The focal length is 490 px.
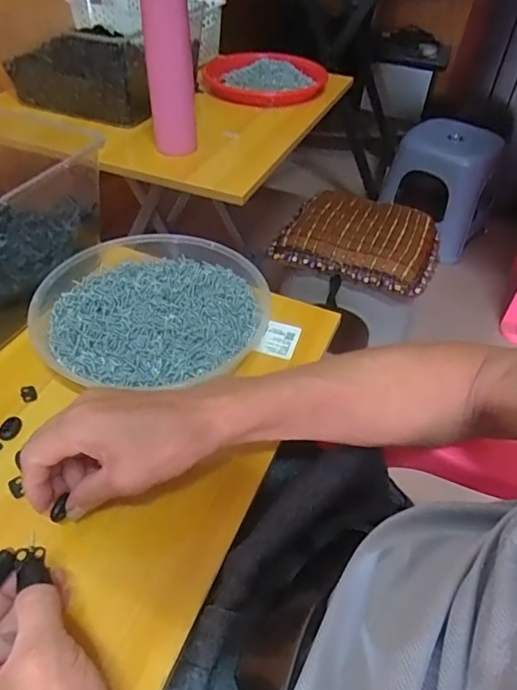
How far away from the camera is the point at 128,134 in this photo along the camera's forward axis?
35.99 inches

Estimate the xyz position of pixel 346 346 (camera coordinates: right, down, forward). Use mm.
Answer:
(180, 2, 1009)

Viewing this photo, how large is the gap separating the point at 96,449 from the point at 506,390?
286 millimetres

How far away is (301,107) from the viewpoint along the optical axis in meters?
0.993

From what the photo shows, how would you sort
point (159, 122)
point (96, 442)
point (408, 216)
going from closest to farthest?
1. point (96, 442)
2. point (159, 122)
3. point (408, 216)

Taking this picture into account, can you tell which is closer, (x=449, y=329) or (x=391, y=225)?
(x=391, y=225)

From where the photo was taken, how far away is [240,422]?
346 mm

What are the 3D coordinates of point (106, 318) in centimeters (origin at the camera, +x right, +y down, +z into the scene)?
(-15.2, -2.7, 49.5)

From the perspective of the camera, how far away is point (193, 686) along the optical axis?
0.984 feet

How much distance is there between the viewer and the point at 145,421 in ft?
1.065

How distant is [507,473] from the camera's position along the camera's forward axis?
0.425 metres

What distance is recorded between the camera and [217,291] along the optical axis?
535 millimetres

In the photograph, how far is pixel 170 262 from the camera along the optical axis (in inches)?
22.64

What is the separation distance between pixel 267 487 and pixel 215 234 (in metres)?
1.007

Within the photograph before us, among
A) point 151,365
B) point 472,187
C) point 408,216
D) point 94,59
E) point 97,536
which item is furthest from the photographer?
point 472,187

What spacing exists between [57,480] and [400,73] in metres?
2.228

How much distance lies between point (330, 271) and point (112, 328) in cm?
54.1

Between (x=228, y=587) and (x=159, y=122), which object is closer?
(x=228, y=587)

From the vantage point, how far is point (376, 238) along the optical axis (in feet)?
3.238

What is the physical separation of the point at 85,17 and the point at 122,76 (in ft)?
1.253

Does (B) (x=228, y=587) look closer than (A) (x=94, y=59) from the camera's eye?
Yes

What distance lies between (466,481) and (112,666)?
319mm

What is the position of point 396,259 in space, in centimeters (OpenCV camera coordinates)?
(25.9, -16.1, 92.8)
